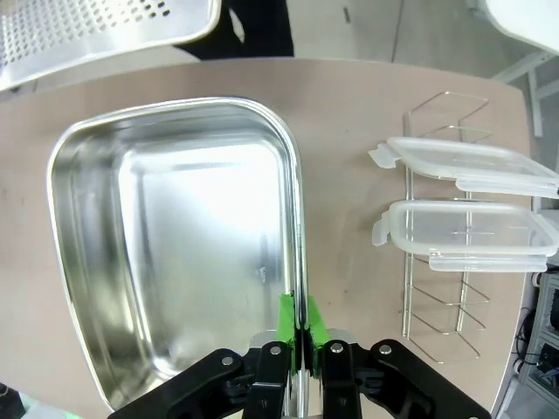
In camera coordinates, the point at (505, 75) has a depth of 121.7 centimeters.
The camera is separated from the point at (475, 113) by 37.5 centimeters.
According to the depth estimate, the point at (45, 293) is 41.8 centimeters from the camera.
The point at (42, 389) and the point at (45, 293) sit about 22.9 centimeters from each other.
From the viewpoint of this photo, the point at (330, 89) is 38.5 centimeters away.
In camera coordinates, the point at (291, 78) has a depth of 38.6 centimeters.
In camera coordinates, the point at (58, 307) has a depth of 41.8 centimeters.
